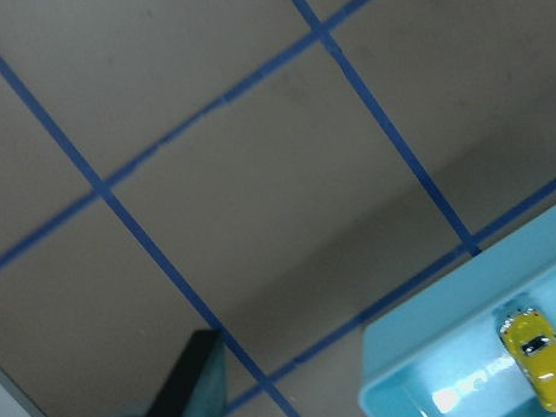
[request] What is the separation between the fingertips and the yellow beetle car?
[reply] 40.9cm
